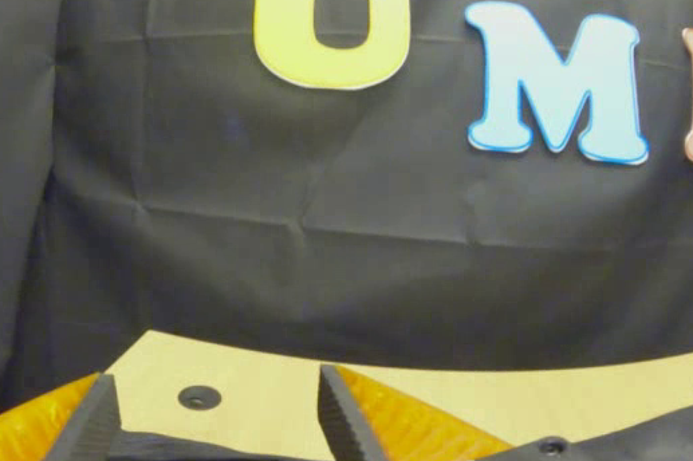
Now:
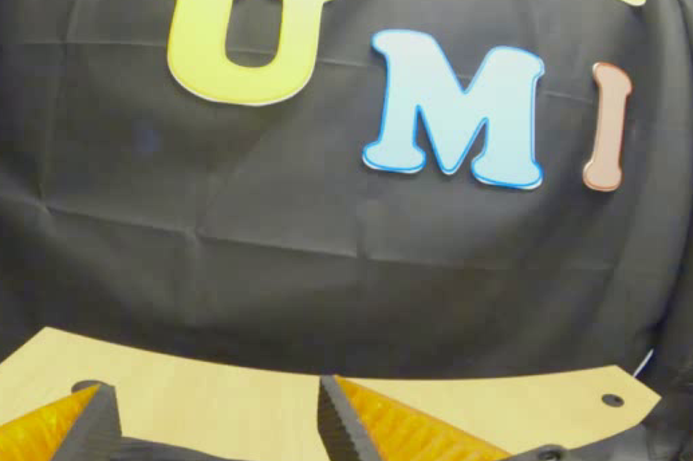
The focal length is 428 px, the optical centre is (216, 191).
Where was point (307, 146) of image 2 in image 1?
[410, 129]
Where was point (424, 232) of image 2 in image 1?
[534, 216]
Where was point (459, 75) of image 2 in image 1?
[557, 46]
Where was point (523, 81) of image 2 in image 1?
[621, 49]
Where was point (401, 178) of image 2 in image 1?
[508, 158]
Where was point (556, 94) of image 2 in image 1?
[654, 62]
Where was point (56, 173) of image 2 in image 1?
[152, 172]
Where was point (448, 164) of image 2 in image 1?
[555, 140]
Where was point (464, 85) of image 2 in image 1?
[563, 56]
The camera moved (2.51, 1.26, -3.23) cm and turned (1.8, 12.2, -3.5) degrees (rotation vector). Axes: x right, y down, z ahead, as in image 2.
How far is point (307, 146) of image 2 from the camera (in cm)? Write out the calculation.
In image 1: (410, 129)
Lens distortion: too large to triangulate
Estimated depth ≈ 81.0 cm
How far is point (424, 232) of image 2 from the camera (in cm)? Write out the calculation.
In image 1: (534, 216)
Lens distortion: too large to triangulate
Estimated depth ≈ 75.5 cm
